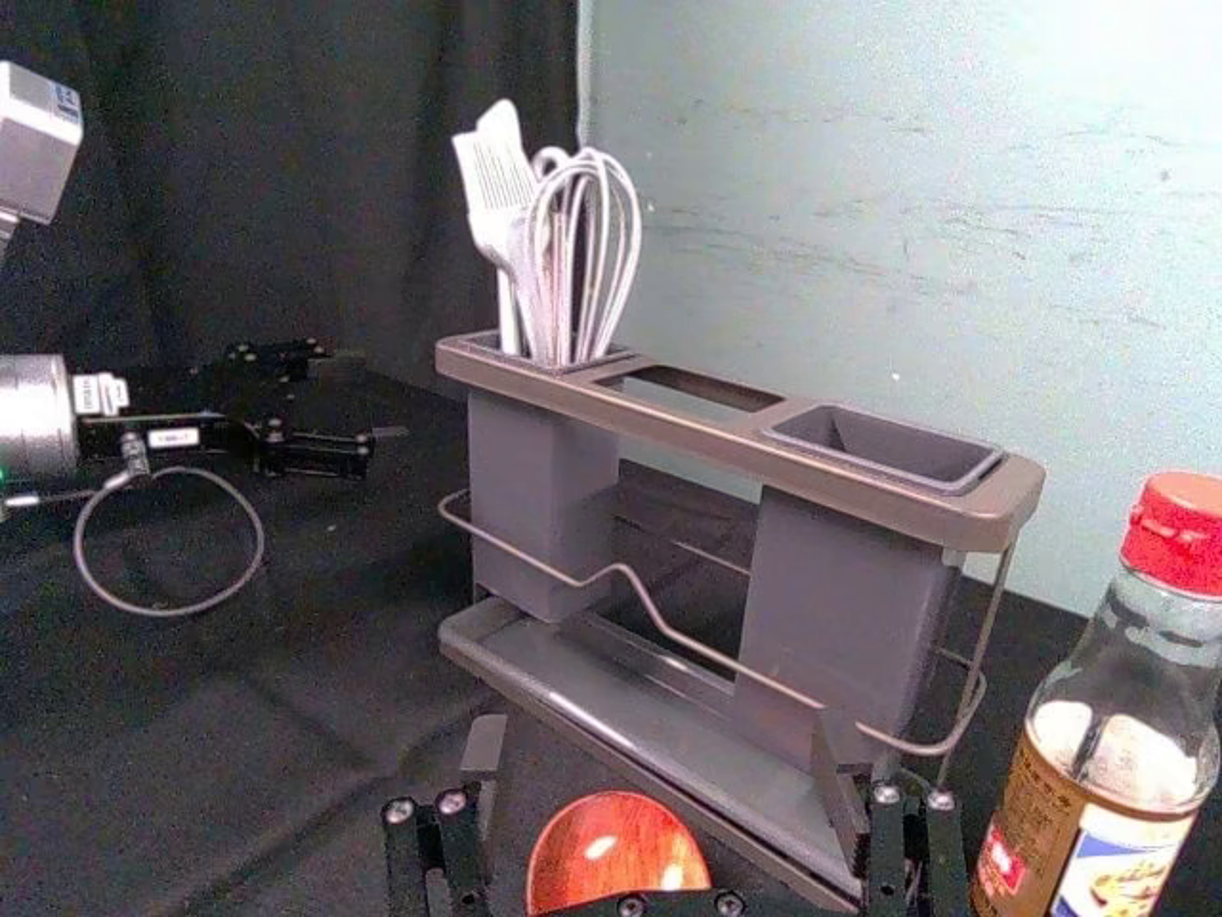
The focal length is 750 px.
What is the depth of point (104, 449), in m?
0.348
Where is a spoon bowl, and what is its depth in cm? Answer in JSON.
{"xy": [611, 853], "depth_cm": 25.1}
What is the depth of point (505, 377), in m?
0.299
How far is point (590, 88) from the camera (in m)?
0.884
